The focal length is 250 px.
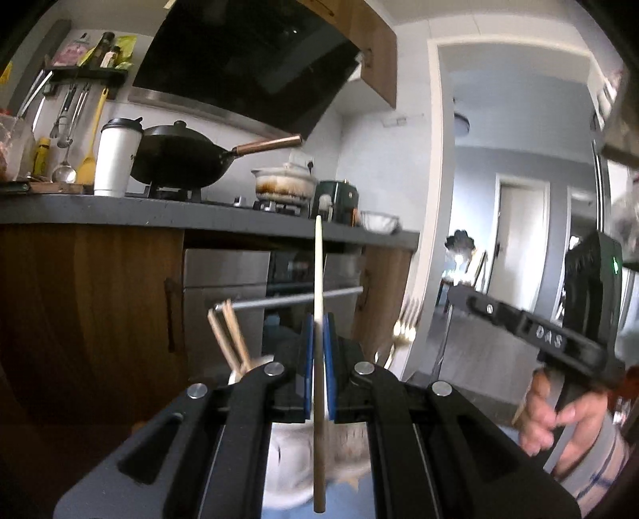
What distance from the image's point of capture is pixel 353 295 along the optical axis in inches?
32.79

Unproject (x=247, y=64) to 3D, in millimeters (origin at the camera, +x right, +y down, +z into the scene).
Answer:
(-275, -791, 724)

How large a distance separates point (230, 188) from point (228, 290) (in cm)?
69.0

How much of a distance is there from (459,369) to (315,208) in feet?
4.877

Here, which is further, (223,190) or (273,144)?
(223,190)

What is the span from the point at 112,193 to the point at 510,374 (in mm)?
2302

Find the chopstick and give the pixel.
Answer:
(318,280)

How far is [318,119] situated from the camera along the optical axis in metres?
1.101

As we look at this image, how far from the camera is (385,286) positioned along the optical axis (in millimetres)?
1001

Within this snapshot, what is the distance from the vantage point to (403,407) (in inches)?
2.39

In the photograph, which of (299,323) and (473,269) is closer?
(299,323)

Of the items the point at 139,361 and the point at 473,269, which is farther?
the point at 473,269

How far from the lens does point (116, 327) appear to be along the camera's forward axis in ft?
1.065

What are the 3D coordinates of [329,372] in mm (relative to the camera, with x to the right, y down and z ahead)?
(5, 39, 81)

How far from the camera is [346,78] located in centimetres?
96.7

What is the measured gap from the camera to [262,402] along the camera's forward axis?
6.4 cm

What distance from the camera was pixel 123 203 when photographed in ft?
0.949

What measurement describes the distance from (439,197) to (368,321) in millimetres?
672
